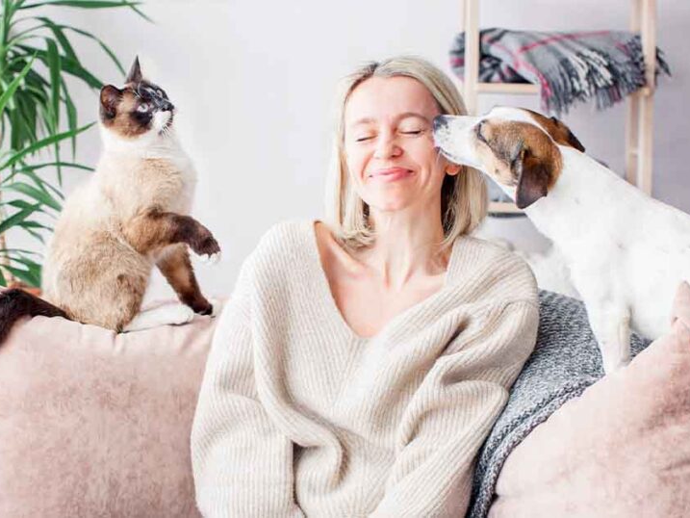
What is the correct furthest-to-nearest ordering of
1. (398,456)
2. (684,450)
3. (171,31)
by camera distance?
(171,31)
(398,456)
(684,450)

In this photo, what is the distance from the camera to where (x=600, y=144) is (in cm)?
264

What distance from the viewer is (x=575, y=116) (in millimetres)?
2607

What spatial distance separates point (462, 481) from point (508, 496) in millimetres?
79

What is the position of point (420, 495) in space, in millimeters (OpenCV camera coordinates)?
(111, 352, 1278)

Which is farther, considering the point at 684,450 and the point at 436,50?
the point at 436,50

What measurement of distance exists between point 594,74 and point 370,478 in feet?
4.51

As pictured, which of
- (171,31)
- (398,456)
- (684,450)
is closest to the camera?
(684,450)

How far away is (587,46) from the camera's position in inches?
91.0

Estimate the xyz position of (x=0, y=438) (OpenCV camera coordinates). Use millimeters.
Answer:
(-560, 292, 1363)

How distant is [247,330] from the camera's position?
4.64ft

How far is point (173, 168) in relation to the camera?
1.46 m

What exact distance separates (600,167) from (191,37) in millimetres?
1420

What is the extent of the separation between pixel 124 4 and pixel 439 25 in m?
0.94

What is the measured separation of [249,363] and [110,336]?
0.25m

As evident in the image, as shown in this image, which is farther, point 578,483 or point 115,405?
point 115,405

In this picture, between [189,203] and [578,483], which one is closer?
[578,483]

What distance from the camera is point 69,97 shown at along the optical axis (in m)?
2.20

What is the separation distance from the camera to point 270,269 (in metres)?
1.45

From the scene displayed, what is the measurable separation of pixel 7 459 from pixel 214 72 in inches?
54.2

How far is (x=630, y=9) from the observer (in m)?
2.55

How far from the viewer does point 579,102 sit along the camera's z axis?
242 centimetres

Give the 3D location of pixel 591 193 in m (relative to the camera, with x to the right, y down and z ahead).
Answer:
(0.37, -0.10, 1.30)
